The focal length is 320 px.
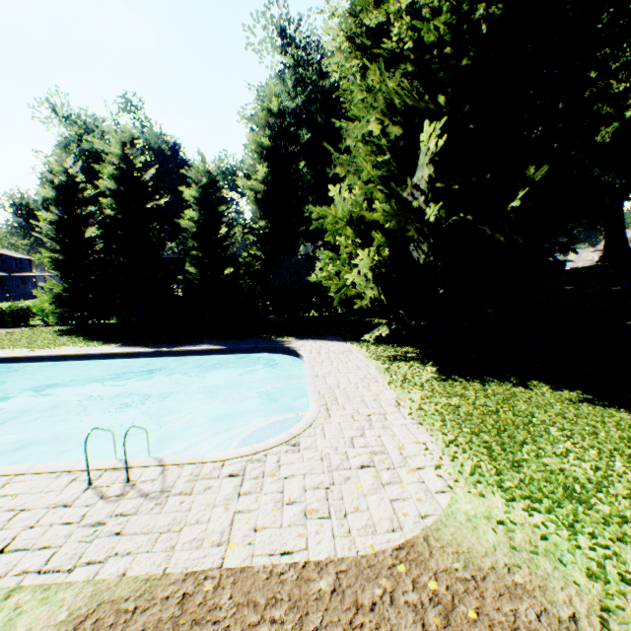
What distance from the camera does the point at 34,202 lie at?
120ft

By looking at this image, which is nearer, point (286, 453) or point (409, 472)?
point (409, 472)

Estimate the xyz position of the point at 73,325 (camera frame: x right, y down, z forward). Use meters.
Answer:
(-19.02, 0.81, 24.80)

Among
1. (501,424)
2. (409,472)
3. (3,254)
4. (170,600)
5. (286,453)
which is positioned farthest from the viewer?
(3,254)

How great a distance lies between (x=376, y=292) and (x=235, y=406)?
7989 millimetres

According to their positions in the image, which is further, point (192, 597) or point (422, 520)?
point (422, 520)

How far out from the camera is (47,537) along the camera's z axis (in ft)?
15.1

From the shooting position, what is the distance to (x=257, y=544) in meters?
4.41

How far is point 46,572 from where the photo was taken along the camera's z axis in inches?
160

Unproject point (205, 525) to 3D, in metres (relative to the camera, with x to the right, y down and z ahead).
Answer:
(-1.66, 3.17, 4.76)

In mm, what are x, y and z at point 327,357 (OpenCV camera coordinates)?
(544, 1850, 13930)

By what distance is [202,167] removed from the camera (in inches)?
880

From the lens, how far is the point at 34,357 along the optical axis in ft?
51.0

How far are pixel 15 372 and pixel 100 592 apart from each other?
16950 mm

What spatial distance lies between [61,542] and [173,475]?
174cm

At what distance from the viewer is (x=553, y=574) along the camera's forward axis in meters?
3.89

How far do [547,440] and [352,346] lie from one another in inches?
378

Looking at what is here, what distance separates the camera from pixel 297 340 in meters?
17.5

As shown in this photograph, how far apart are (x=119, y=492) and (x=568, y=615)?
6.53 m

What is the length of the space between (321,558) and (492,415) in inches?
230

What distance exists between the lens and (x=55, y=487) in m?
5.71

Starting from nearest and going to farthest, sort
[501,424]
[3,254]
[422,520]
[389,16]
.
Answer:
1. [422,520]
2. [501,424]
3. [389,16]
4. [3,254]
